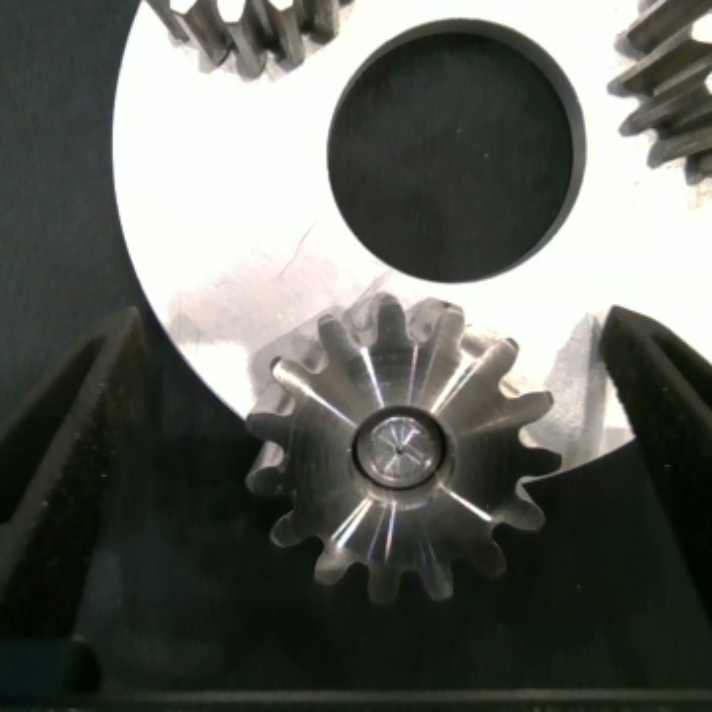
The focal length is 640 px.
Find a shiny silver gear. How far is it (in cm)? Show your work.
Location: (386, 418)
Edges: (259, 401), (524, 489)
Apparent span = √((524 - 259)² + (489 - 401)²) = 279 px
Physical span ≈ 4.6 cm
Distance from the camera = focal length · physical span / apparent span = 640 · 4.6 / 279 = 10.6 cm
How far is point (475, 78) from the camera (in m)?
0.128
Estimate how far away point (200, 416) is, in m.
0.141
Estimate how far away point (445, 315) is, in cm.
10.8
